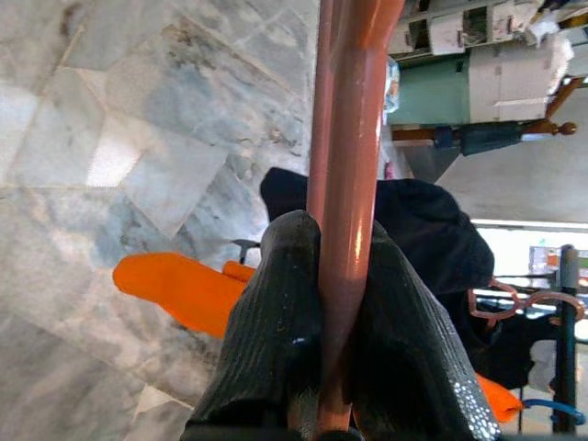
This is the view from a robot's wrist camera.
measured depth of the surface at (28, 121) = 0.668 m
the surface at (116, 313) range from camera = 0.829 m
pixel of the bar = (354, 137)
